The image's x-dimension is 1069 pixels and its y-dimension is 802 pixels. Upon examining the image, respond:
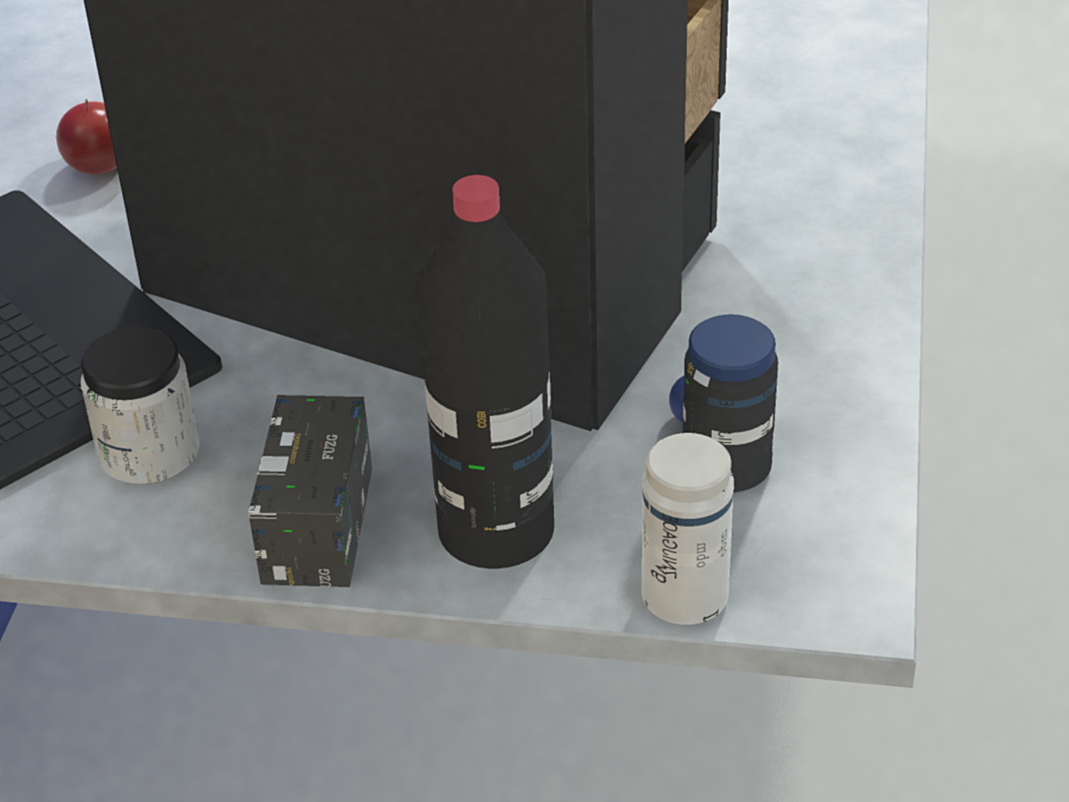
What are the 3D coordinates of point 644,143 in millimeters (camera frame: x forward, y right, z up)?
(1539, 82, 192)

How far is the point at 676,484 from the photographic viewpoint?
4.528 feet

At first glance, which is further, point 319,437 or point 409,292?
point 409,292

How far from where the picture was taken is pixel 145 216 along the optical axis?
1714 mm

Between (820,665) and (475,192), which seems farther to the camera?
(820,665)

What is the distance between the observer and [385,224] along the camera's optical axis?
158.8cm

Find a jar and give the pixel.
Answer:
(687,528)

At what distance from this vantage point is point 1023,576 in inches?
107.05

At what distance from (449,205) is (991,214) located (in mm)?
1953

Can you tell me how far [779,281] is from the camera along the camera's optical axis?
1.762 metres

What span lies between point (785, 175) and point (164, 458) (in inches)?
25.36

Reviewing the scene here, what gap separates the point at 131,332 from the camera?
1574 millimetres

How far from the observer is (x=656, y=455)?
1402 millimetres

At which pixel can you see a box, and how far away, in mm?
[311,491], 1475 mm

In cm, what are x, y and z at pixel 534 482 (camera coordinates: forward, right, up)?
(147.7, 0.0, -5.8)

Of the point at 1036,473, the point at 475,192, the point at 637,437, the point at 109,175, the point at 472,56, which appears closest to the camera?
the point at 475,192

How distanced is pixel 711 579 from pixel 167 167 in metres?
0.571

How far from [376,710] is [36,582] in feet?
3.608

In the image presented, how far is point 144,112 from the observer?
5.366 feet
